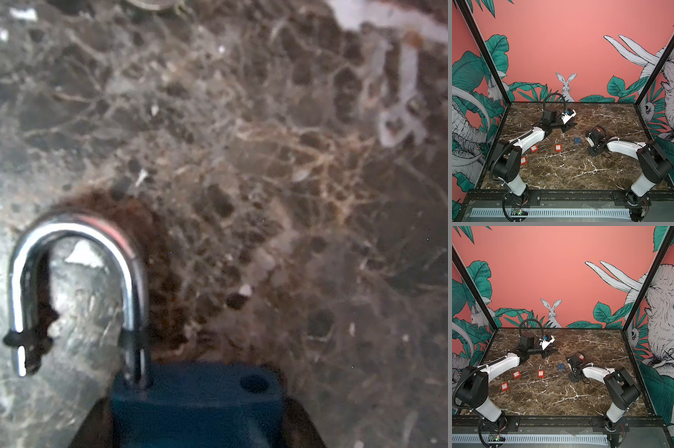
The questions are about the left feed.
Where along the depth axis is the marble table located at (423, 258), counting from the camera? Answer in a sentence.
The marble table located at (423, 258) is at a depth of 0.097 metres.

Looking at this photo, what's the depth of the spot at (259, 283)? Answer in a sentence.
The spot at (259, 283) lies at roughly 0.095 metres from the camera.

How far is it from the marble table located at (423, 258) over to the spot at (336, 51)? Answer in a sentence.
The real-world distance between the marble table located at (423, 258) and the spot at (336, 51) is approximately 0.050 metres.

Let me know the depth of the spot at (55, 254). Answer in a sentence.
Along the camera's viewing axis, the spot at (55, 254) is 0.089 metres out.

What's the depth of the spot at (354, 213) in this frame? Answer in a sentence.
The distance between the lens and the spot at (354, 213) is 0.093 metres.

